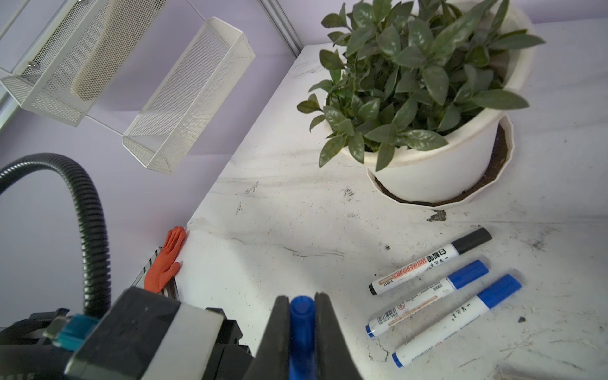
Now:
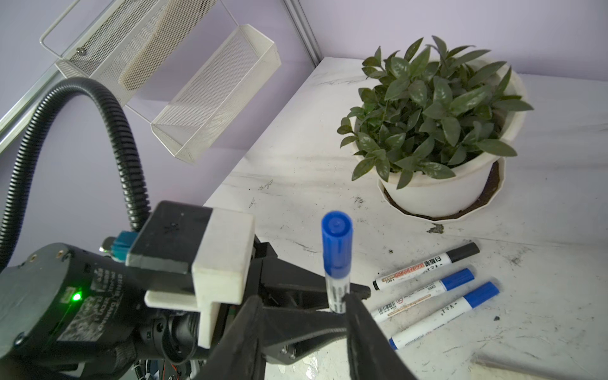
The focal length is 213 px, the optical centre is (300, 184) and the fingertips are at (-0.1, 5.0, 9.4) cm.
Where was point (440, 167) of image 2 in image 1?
[426, 135]
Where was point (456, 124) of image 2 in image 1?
[441, 74]
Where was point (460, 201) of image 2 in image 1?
[462, 179]
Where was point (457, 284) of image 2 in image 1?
[468, 281]
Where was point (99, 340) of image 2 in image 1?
out of view
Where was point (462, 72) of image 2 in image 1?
[446, 17]
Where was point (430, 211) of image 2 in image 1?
[428, 196]
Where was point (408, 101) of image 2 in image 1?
[383, 61]
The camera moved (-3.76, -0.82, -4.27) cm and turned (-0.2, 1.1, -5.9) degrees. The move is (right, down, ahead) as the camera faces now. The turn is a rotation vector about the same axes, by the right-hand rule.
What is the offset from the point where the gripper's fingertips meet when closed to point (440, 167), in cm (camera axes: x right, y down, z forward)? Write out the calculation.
Match in image 1: (426, 135)
Lens distortion: small
Without the rotation = (426, 135) rotated by (0.2, -1.1, 5.9) degrees = (425, 148)
Disparity in y = 148 - 167 = -19 px
Pixels from centre = 148 - 184 = -36 px
Depth = (focal length × move down - pixels from centre × move ahead) / disparity = (213 × (-0.82) - (-36) × (-4.27)) / (-19) = (-174.66 - 153.72) / (-19) = -328.38 / (-19) = 17.3 cm
Right of the camera ≈ 11.3 cm
Down from the camera ≈ -1.2 cm
From the fingertips = (right, down, depth) - fingertips = (11.3, -1.2, 17.3) - (-0.1, 5.0, 9.4) = (11.4, -6.2, 7.9) cm
Between the fingers? no
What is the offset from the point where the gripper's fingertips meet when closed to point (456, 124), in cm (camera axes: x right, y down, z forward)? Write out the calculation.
Match in image 1: (441, 74)
Lens distortion: small
Without the rotation = (441, 74) rotated by (0.2, -1.1, 5.9) degrees = (446, 89)
Disparity in y = 89 - 124 = -35 px
Pixels from centre = 89 - 184 = -95 px
Depth = (focal length × move down - pixels from centre × move ahead) / disparity = (213 × (-0.82) - (-95) × (-4.27)) / (-35) = (-174.66 - 405.65) / (-35) = -580.31 / (-35) = 16.6 cm
Right of the camera ≈ 12.2 cm
Down from the camera ≈ -4.4 cm
From the fingertips = (right, down, depth) - fingertips = (12.2, -4.4, 16.6) - (-0.1, 5.0, 9.4) = (12.3, -9.4, 7.2) cm
Between the fingers? no
